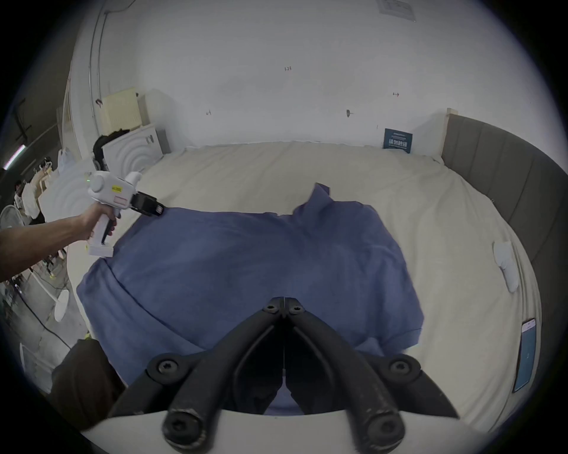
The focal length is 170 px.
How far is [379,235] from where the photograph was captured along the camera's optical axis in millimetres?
243

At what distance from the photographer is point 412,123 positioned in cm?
64.4

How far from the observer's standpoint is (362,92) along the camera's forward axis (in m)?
0.652

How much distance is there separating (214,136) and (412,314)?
145.6 centimetres

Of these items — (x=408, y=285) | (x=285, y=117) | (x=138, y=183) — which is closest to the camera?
(x=408, y=285)

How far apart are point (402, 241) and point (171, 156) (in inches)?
54.57

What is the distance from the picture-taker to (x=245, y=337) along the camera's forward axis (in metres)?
0.065

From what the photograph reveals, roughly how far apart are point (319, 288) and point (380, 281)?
82mm

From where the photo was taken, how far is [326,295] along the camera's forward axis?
0.636ft

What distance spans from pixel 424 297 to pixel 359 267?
0.114m

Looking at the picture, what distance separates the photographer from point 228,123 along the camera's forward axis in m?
1.026

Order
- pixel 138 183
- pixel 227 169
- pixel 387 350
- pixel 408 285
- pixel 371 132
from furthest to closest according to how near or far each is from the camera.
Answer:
pixel 371 132 → pixel 138 183 → pixel 227 169 → pixel 408 285 → pixel 387 350

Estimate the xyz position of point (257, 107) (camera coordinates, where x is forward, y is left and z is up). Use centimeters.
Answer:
(89.7, 17.2, 77.4)

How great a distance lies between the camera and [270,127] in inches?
37.99

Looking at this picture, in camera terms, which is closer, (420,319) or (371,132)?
(420,319)

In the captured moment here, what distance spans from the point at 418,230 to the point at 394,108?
837 mm

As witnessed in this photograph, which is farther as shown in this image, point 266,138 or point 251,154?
point 266,138

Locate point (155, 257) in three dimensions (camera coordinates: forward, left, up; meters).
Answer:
(0.259, 0.246, -0.058)

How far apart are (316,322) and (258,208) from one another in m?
0.303

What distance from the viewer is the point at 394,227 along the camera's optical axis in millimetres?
273

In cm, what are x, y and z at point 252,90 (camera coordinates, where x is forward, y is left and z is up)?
(82.8, 20.2, 86.7)

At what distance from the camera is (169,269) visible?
24.0cm

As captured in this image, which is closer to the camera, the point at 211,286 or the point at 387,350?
the point at 387,350
